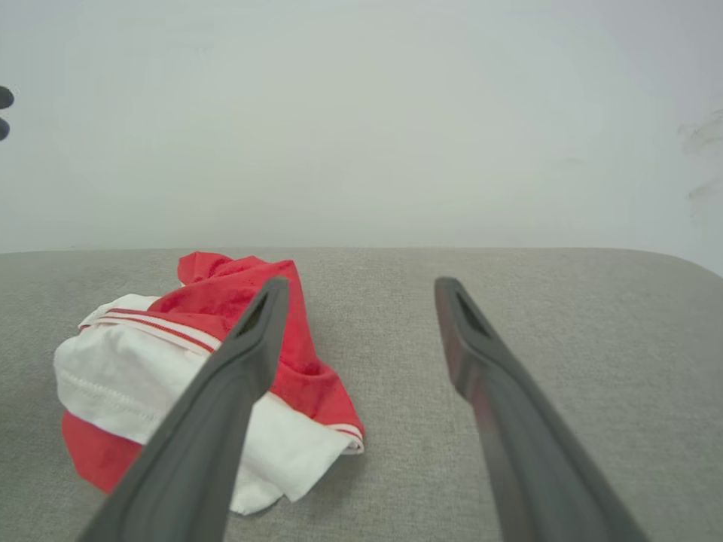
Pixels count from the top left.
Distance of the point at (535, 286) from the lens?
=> 36.4 centimetres
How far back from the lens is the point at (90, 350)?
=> 17.2 centimetres
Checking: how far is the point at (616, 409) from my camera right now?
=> 23.6 centimetres
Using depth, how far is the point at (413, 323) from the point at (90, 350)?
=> 22.5 centimetres
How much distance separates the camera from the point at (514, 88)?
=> 51.0 centimetres
